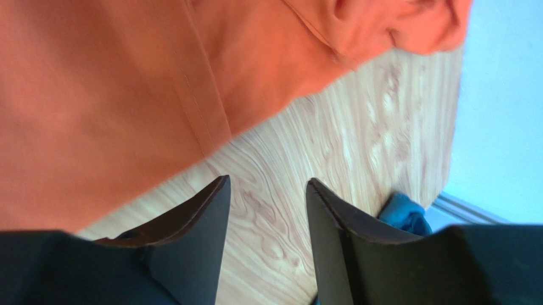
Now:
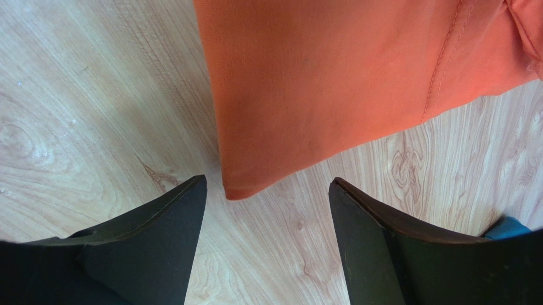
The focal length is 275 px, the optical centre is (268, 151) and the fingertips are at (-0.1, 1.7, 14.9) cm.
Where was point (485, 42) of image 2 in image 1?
[270, 38]
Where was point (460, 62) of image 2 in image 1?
[237, 71]
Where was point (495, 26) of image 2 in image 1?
[275, 18]
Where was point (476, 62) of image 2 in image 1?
[267, 65]
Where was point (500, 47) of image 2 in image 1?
[293, 41]
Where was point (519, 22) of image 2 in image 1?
[298, 11]
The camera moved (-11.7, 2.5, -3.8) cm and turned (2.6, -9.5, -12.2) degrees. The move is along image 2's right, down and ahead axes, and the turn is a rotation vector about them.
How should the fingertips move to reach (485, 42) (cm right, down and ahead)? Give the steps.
In image 1: (270, 38)
Lens distortion: small
Corrected for the turn = (270, 38) rotated by (-2.6, 9.5, 12.2) degrees = (338, 58)
Parallax in x = 338 - 485 = -147 px
Pixels from centre = 338 - 268 = 70 px
Depth = (focal length * move right - pixels from centre * move ahead) / parallax = (275 * (-11.7) - 70 * (-3.8)) / (-147) = (-3217.5 - (-266)) / (-147) = -2951.5 / (-147) = 20.1 cm
Right of the camera: about 16.2 cm
Down from the camera: about -8.1 cm
Offset = (right, down, depth) - fingertips = (16.2, -8.1, 20.1) - (-0.1, 1.7, 14.9) = (16.3, -9.8, 5.2) cm
Between the fingers? no
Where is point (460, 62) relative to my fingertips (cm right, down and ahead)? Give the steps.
In image 1: (237, 71)
Lens distortion: small
Corrected for the turn = (237, 71) rotated by (-2.6, 9.5, 12.2) degrees = (299, 84)
Parallax in x = 299 - 460 = -161 px
Pixels from centre = 299 - 268 = 31 px
Depth = (focal length * move right - pixels from centre * move ahead) / parallax = (275 * (-11.7) - 31 * (-3.8)) / (-161) = (-3217.5 - (-117.8)) / (-161) = -3099.7 / (-161) = 19.3 cm
Right of the camera: about 13.8 cm
Down from the camera: about -6.4 cm
Offset = (right, down, depth) - fingertips = (13.8, -6.4, 19.3) - (-0.1, 1.7, 14.9) = (13.9, -8.1, 4.4) cm
Between the fingers? no
